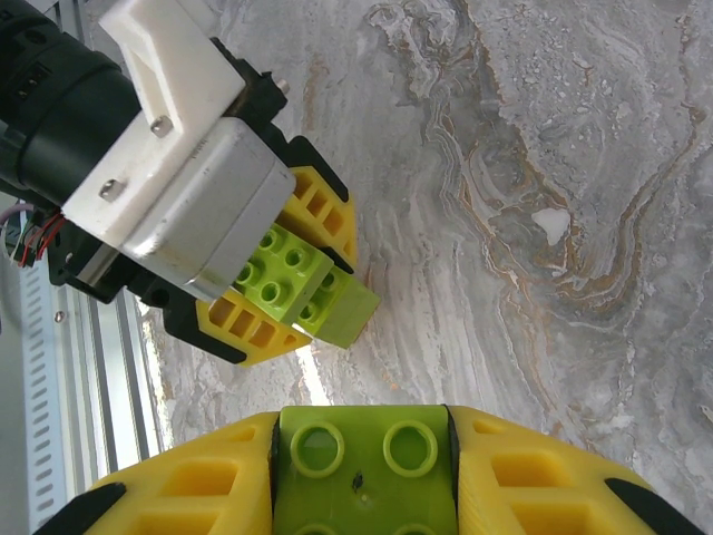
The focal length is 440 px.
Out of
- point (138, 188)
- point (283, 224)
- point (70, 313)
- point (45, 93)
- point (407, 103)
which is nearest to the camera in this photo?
point (138, 188)

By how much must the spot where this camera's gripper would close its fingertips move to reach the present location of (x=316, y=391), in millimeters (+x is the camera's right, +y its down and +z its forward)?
(-26, 40, 172)

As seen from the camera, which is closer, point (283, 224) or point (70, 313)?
point (283, 224)

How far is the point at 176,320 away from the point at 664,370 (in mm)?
216

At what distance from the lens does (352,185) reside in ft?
0.98

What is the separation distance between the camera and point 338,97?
326mm

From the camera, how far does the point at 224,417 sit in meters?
0.28

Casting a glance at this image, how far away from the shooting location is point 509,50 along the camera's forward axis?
11.06 inches

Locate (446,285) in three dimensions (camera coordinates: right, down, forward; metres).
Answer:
(0.051, 0.010, 0.253)

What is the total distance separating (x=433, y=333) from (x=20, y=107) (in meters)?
0.21

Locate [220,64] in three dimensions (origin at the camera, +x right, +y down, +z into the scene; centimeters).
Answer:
(-4.0, -5.9, 12.5)

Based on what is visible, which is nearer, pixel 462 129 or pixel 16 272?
pixel 462 129

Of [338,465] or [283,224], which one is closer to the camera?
[338,465]

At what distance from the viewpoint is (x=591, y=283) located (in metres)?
0.22

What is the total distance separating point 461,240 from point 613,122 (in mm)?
107

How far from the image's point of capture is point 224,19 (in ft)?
1.34

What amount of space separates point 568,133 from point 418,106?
98 millimetres

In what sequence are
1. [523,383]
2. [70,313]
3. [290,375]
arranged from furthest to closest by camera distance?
[70,313] → [290,375] → [523,383]

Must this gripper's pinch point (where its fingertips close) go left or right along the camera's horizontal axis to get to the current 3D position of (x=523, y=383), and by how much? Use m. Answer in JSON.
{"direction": "right", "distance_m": 0.084}

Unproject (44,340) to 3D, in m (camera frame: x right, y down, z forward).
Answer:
(-0.275, 0.063, 0.377)

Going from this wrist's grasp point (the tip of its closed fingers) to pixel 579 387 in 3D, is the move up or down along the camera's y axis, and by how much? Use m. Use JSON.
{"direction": "down", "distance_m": 0.023}

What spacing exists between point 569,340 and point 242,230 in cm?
17.7

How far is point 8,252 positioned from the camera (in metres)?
0.41

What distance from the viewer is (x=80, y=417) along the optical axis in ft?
1.10

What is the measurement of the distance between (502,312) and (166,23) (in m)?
0.20

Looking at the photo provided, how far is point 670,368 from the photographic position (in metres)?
0.20

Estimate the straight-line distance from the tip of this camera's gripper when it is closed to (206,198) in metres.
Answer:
0.07
